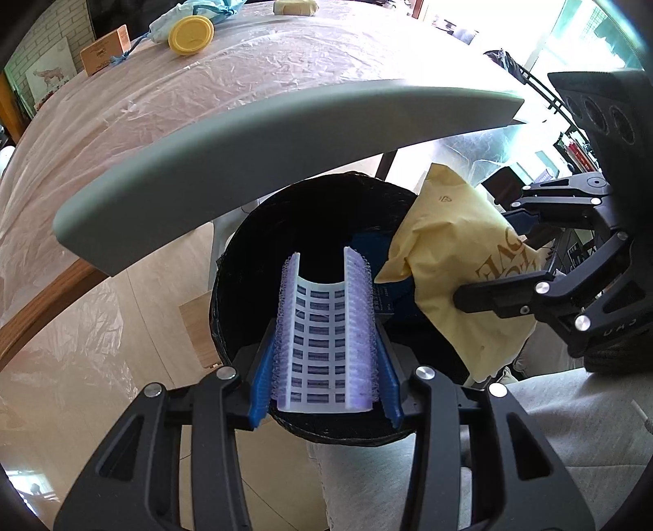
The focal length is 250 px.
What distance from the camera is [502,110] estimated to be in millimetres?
124

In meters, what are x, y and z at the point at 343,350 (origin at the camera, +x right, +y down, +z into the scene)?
(0.007, 0.031, 0.089)

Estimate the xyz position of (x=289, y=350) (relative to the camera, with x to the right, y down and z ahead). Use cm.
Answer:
(-1.3, 3.0, 8.7)

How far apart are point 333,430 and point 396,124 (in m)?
0.180

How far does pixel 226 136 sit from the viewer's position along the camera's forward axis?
63 mm

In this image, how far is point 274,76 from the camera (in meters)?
0.105

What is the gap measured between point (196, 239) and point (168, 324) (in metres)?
0.372

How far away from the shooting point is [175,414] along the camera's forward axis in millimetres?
56

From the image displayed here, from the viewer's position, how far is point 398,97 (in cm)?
8.0

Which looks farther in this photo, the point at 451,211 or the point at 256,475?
the point at 256,475

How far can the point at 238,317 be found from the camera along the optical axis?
7.04 inches

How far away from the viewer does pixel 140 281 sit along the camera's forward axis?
33.50 inches

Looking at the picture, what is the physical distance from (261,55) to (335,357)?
0.594 feet

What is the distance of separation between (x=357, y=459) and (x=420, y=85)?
0.326m

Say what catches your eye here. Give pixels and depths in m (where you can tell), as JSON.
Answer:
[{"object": "small wooden block", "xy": [106, 49]}, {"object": "curled white tray", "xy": [322, 326], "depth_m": 0.096}, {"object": "yellow lid", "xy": [191, 34]}, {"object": "grey-edged table", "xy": [285, 135], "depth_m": 0.072}, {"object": "black bin", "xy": [229, 286], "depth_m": 0.180}, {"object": "blue cloth", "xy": [196, 12]}]

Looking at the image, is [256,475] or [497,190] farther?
[256,475]

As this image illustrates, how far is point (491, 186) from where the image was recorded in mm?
550
